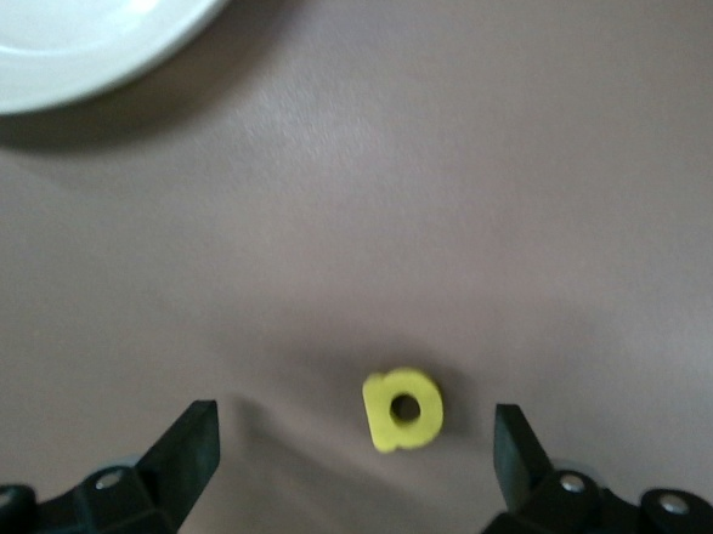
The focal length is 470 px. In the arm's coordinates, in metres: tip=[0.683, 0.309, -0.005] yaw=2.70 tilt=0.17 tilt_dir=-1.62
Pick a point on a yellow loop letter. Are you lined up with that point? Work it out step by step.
Yellow loop letter: at (402, 410)
Spot straight below the gripper: (360, 415)
Gap right in the picture ≈ 0.015 m
Gap up in the picture ≈ 0.003 m
Picture right, in the arm's axes = (cos(yaw), sin(yaw)) = (cos(2.70), sin(2.70)) = (-0.904, 0.427)
Picture up, in the arm's axes = (-sin(yaw), cos(yaw)) = (-0.427, -0.904)
Move = gap right × picture right + gap up × picture up = 0.015 × (-0.904, 0.427) + 0.003 × (-0.427, -0.904) = (-0.015, 0.004) m
Target = tip + move = (0.683, 0.309) + (-0.015, 0.004) = (0.668, 0.313) m
Length of the move = √((-0.015)² + 0.004²) = 0.016 m
Lined up (within 0.02 m)? 0.016 < 0.02, so yes
